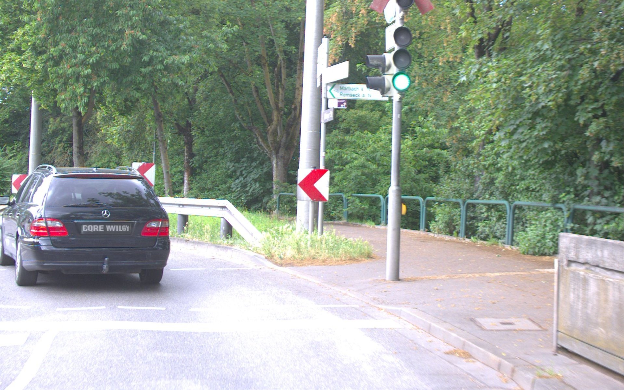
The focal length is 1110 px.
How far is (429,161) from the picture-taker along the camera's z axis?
34.8 meters

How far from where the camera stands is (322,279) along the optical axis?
14.6m

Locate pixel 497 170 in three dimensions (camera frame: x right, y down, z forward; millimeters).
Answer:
(3979, -436, 23580)

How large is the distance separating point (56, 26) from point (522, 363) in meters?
21.8

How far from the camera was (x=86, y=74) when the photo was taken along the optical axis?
27.8 meters

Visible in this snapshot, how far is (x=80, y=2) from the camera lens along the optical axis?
93.6 ft

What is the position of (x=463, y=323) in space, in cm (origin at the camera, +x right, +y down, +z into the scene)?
(145, 123, 1045)

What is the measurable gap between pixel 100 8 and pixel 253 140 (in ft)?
52.6

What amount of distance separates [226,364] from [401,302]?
3954 mm

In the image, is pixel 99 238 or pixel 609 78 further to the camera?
pixel 609 78

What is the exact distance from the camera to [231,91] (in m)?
44.3

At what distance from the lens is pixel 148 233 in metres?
12.7

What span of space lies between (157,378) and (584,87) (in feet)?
33.8

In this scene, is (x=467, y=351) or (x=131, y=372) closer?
(x=131, y=372)

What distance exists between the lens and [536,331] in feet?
32.3

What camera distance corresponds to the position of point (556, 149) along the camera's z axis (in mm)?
18457

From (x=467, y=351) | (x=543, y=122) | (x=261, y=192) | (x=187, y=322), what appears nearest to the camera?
(x=467, y=351)

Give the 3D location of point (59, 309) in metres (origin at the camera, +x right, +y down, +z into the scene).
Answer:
(-2.63, 1.24, 11.70)

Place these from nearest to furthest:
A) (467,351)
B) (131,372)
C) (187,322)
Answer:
(131,372)
(467,351)
(187,322)

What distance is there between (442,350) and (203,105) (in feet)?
123

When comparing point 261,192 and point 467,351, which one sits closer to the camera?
point 467,351

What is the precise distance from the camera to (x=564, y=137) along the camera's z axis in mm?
17442

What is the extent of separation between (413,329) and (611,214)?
26.6ft
